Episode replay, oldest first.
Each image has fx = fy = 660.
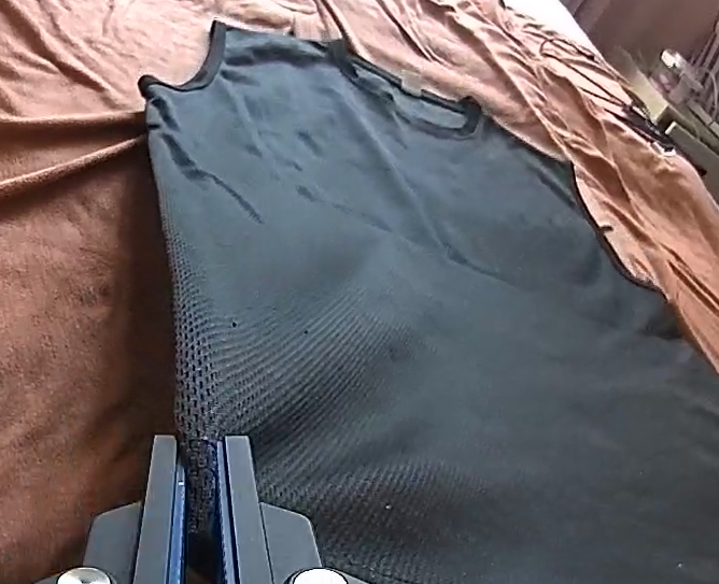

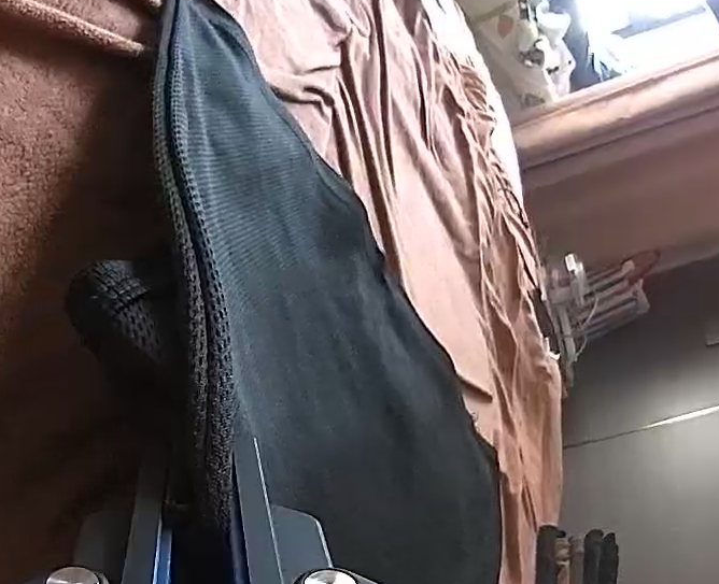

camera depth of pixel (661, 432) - 189.0 centimetres
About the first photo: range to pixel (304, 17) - 66.7 centimetres
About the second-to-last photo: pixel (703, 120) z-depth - 176.2 centimetres
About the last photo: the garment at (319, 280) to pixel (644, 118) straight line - 177.7 centimetres
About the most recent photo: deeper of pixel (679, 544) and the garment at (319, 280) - pixel (679, 544)
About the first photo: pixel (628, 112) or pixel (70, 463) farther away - pixel (628, 112)
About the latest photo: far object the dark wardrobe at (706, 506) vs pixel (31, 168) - the dark wardrobe at (706, 506)
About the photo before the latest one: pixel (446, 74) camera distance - 74.7 centimetres
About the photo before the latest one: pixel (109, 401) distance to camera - 26.0 centimetres
